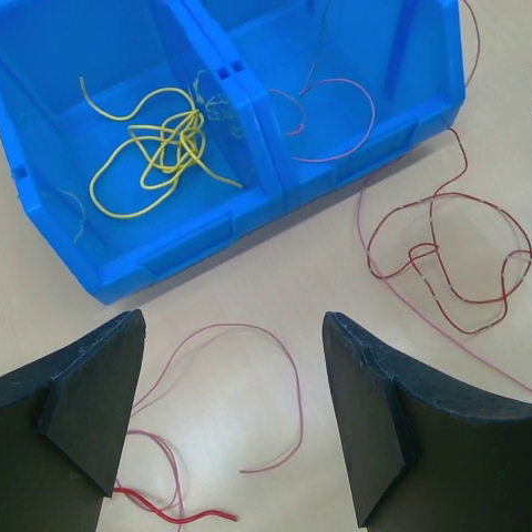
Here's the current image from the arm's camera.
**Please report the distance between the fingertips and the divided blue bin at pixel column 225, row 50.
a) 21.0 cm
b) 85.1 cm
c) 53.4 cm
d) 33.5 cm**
a

